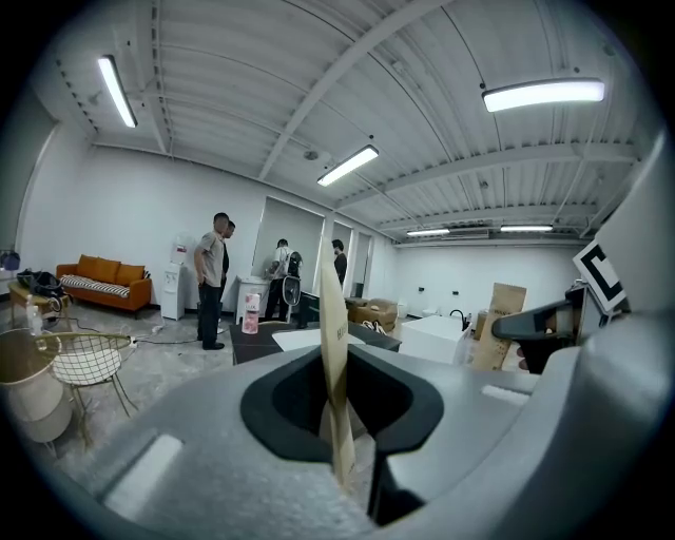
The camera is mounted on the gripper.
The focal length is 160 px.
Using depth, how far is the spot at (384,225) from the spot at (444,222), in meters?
1.840 m

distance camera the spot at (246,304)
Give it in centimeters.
66.0 cm

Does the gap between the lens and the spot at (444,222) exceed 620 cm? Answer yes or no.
no

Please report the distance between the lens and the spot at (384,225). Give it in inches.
190.1 in

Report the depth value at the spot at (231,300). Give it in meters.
2.724 m

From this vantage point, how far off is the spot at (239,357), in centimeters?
44.4 cm

